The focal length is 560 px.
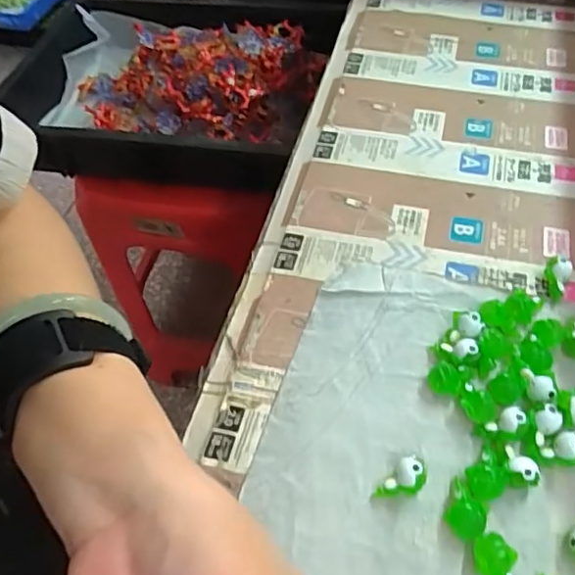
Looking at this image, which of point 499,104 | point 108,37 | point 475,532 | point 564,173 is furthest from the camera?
point 108,37

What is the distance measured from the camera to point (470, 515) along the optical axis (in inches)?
9.72

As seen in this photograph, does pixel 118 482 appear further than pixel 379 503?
No

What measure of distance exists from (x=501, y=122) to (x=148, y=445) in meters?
0.32

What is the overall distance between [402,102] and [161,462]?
315 millimetres

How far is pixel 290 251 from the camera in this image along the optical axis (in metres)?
0.35

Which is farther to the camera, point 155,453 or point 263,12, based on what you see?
point 263,12

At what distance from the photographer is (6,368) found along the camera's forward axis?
246 millimetres

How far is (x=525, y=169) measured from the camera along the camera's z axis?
14.24 inches

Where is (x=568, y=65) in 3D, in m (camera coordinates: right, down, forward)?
(0.223, -0.176, 0.410)

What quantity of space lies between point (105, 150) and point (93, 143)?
0.02 meters

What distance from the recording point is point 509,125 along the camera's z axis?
0.38m

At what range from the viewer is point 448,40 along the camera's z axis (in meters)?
0.44

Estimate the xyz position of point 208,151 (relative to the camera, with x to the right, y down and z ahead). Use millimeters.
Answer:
(-91, -159, 656)

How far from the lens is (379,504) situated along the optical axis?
0.26 m

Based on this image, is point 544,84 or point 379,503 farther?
point 544,84

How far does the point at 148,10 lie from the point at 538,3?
2.043ft

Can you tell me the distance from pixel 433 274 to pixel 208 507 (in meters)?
0.19

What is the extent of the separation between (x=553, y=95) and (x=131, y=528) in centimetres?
39.4

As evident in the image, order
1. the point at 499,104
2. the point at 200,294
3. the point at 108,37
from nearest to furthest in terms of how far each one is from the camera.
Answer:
the point at 499,104
the point at 108,37
the point at 200,294

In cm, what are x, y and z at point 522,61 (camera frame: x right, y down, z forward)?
(18.9, -18.2, 42.0)

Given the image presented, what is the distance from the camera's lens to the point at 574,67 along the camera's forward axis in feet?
1.34

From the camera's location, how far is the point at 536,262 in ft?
1.06
